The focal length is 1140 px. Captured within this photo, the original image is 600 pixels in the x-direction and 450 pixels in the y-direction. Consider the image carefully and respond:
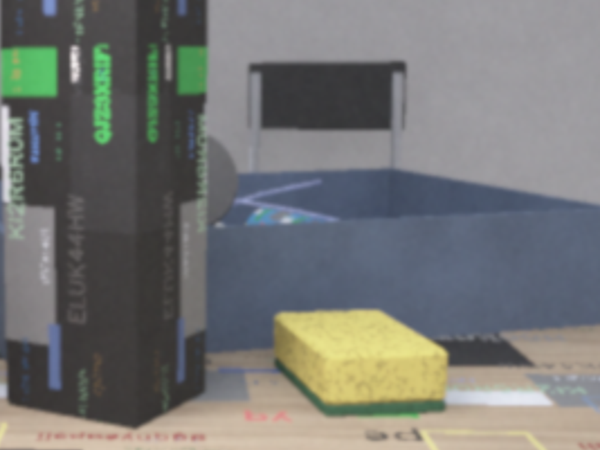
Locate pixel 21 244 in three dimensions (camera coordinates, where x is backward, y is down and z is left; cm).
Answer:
(-54.6, 0.9, 13.5)

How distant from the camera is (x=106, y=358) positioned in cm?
53.4

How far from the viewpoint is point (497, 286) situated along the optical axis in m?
0.751

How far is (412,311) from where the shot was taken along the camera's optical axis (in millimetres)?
729

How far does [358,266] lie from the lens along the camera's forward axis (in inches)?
27.93

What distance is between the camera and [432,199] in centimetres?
98.1

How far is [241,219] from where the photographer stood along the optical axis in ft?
3.256

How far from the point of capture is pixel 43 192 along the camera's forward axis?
0.537 meters

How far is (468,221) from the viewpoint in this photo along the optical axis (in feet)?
2.415

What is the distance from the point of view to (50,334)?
0.545 metres
